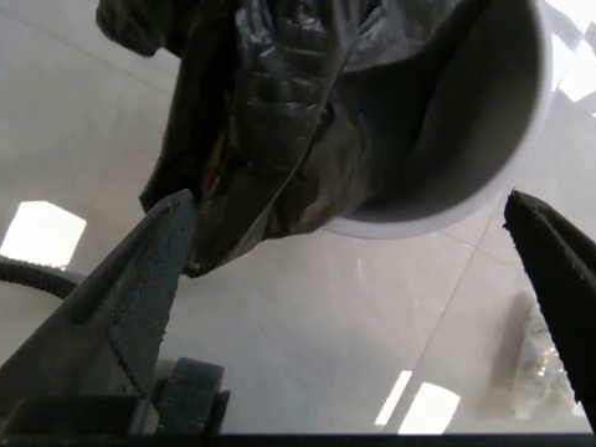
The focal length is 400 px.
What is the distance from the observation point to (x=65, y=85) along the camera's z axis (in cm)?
47.0

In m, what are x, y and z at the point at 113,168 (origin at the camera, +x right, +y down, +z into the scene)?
(-0.213, -0.065, 0.485)

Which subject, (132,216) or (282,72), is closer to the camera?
(282,72)

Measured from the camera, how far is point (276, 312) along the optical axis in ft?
1.781

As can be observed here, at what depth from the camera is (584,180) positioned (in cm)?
53.9

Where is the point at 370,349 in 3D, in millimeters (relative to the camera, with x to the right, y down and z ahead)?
(100, 170, 542)

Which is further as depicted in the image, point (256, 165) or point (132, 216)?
point (132, 216)

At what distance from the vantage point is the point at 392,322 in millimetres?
543

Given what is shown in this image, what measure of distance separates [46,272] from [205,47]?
1.453 ft

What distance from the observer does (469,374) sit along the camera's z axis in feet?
1.784

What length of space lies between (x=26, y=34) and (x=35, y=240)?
229mm

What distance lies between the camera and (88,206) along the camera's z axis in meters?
0.488

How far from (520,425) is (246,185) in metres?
0.596

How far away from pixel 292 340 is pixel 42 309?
300 mm

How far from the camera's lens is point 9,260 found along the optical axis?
47.4 centimetres

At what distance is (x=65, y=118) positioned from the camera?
1.555ft

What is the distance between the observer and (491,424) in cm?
54.2

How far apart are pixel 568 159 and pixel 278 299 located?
0.445 m

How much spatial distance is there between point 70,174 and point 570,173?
647mm

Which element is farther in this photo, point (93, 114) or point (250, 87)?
point (93, 114)

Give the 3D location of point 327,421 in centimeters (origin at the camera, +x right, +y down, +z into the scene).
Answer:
(4.1, 26.5, 53.9)
